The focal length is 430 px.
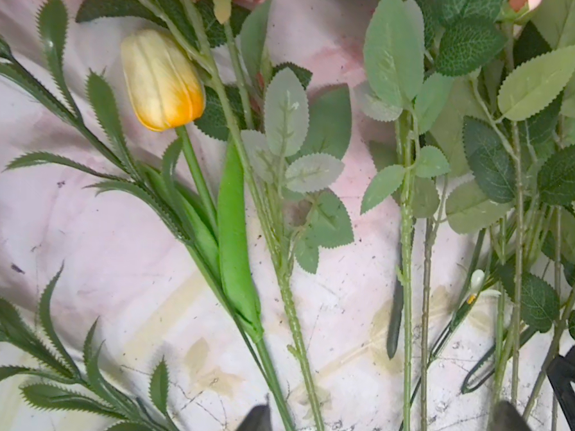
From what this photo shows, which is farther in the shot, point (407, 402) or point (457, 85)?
point (407, 402)

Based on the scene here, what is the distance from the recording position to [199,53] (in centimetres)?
21.2

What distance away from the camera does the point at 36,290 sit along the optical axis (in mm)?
240

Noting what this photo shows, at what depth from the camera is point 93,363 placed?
229 mm

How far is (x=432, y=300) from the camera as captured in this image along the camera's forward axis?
0.971 feet

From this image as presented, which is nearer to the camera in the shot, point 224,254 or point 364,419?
point 224,254

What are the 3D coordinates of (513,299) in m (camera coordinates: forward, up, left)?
(0.277, -0.055, -0.157)

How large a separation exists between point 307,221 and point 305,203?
0.038ft

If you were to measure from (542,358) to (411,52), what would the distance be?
0.27 m

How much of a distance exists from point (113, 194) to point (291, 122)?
0.320ft

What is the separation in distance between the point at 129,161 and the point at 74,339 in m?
0.09

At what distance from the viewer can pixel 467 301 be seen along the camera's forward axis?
28.8 cm

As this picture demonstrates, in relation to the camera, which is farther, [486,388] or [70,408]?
[486,388]

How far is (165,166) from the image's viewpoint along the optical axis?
22.5cm

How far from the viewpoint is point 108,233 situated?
243mm

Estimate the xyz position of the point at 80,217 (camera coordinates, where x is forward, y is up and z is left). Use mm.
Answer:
(240, 0, 97)

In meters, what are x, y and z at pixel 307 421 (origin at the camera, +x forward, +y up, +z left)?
(0.283, -0.120, -0.016)

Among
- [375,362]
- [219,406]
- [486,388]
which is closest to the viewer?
[219,406]

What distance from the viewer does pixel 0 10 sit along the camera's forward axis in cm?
22.0

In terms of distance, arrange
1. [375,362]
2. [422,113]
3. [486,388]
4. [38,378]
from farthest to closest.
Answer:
1. [486,388]
2. [375,362]
3. [38,378]
4. [422,113]

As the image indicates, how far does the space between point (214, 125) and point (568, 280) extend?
0.26 metres

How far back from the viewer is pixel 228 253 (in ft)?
0.79

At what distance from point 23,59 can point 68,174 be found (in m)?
0.05
